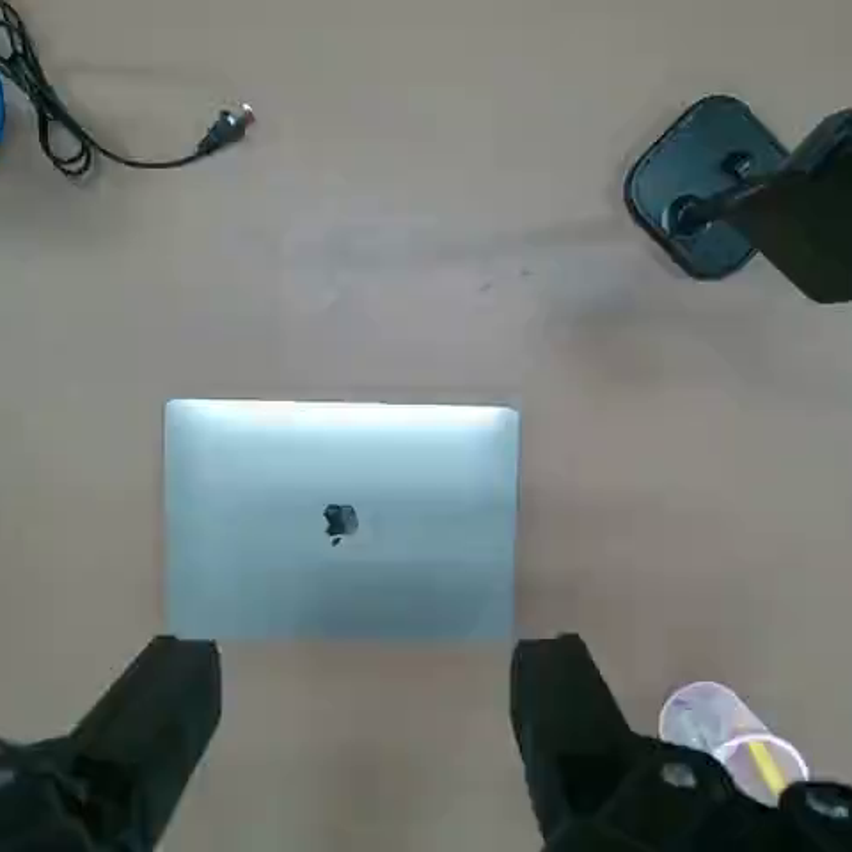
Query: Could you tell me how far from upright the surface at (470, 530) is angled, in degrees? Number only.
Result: 89
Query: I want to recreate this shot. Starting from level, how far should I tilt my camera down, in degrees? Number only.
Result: 84
